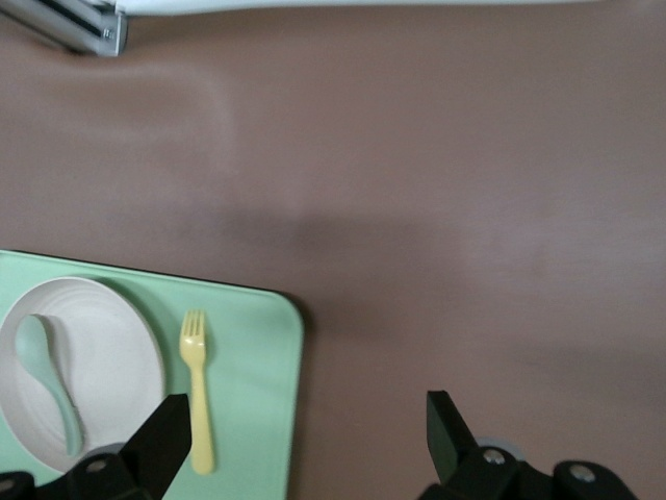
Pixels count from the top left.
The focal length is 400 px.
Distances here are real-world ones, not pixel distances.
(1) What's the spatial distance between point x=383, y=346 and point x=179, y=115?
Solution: Around 0.285 metres
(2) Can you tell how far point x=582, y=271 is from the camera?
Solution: Around 0.307 metres
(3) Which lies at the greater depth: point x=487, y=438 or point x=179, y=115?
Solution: Point x=179, y=115
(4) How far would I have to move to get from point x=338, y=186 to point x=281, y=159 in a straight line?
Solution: Around 0.058 metres
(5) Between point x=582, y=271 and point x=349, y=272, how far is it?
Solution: Around 0.183 metres
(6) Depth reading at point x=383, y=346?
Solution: Around 0.344 metres
